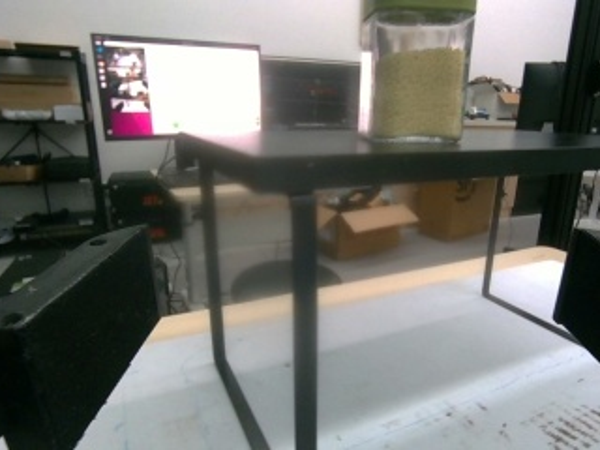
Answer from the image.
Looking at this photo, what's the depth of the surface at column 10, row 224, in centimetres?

262.2 cm

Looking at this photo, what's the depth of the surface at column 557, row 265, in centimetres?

63.6 cm

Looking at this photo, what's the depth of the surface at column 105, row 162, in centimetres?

289.1 cm

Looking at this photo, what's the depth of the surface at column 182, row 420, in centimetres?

32.0 cm

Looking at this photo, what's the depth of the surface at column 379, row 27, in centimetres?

23.1 cm

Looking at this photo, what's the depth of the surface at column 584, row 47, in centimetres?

122.0 cm

